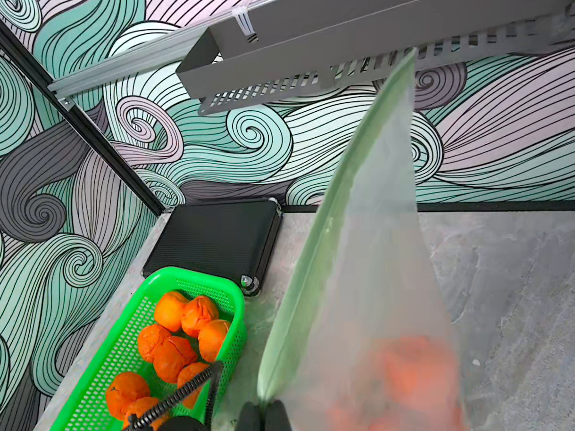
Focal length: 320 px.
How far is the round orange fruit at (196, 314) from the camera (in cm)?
56.8
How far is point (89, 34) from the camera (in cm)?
56.8
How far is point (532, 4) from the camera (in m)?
0.275
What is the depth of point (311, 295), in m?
0.096
